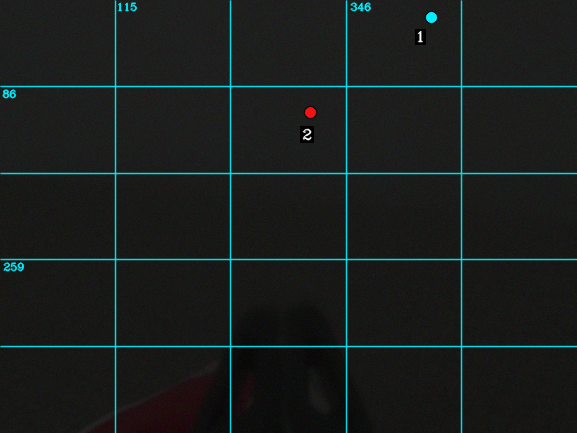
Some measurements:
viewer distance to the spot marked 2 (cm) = 43.6
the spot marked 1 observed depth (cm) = 37.5
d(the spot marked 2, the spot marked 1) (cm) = 9.7
